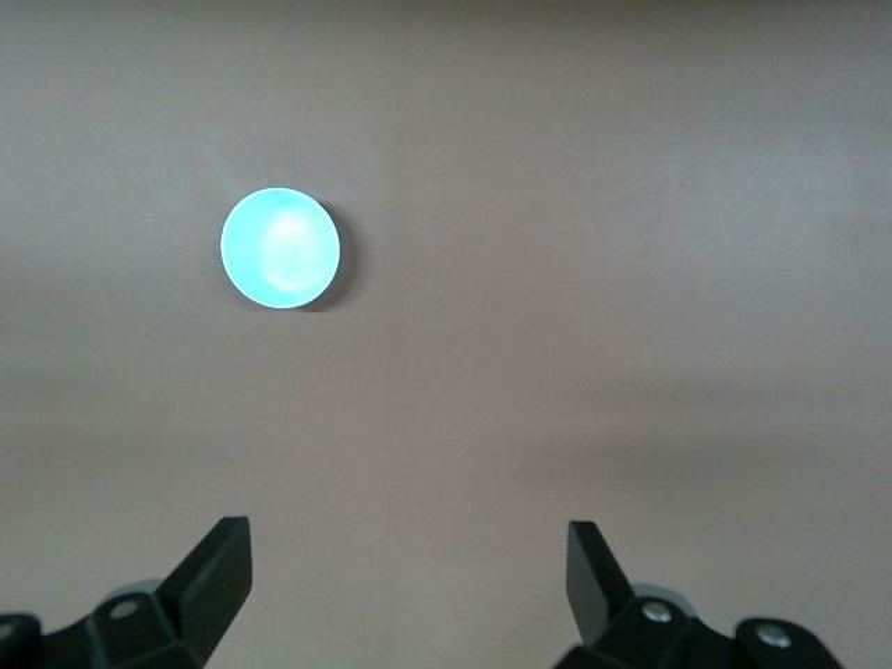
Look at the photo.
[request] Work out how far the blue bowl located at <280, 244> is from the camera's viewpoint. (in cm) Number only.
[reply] 57.6
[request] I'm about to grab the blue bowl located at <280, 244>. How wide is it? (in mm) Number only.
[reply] 120
